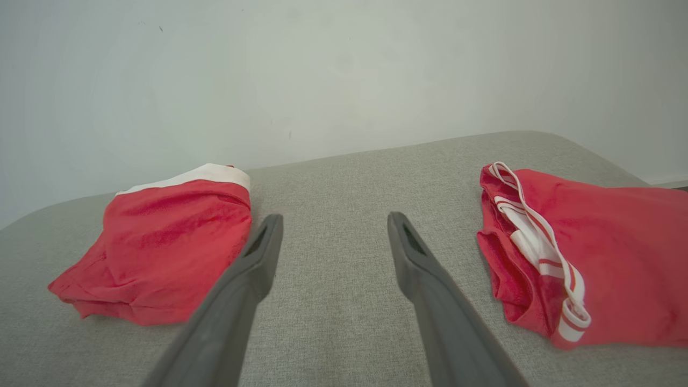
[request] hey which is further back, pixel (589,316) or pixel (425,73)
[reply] Pixel (425,73).
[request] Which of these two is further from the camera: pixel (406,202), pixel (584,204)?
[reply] Pixel (406,202).
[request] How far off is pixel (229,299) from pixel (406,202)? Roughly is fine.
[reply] Roughly 251 mm.
